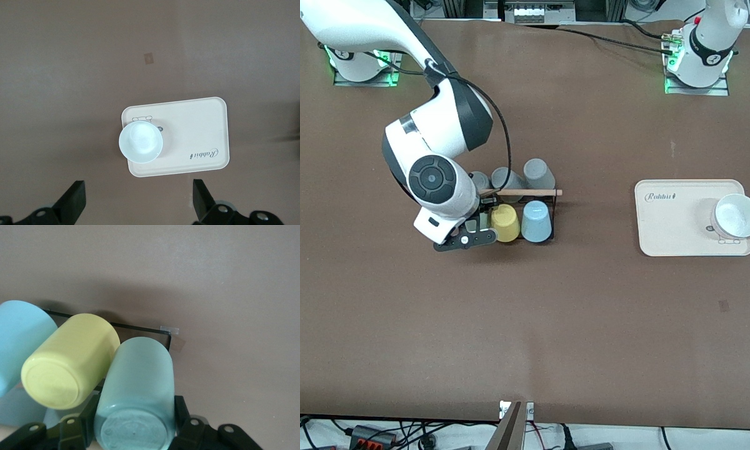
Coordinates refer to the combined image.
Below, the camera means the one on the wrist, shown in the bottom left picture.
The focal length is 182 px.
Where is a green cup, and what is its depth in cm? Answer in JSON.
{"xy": [138, 389], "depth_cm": 13.0}
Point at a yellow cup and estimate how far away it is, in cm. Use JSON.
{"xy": [70, 361], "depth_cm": 14.7}
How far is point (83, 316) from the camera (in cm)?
19.9
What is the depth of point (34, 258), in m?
0.27
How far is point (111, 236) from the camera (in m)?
0.25
